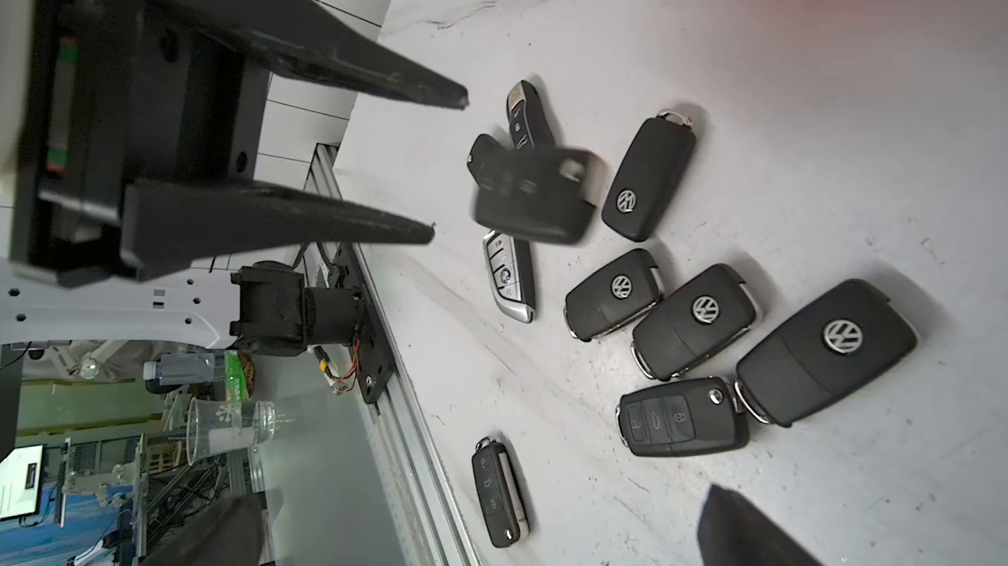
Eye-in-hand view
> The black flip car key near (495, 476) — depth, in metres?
0.337 metres
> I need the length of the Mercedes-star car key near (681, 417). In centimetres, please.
6.4 centimetres
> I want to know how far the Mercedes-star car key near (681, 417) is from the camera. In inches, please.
9.1 inches
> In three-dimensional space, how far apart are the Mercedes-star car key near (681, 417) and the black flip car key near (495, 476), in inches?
6.2 inches
